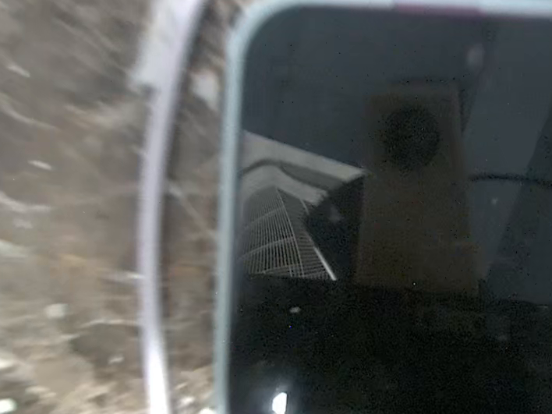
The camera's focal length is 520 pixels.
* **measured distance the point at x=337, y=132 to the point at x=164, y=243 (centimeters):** 5
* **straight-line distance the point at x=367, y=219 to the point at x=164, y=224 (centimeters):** 5
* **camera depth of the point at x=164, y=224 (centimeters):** 12
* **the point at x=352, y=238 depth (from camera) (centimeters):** 11
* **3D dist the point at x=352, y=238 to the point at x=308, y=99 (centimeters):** 3
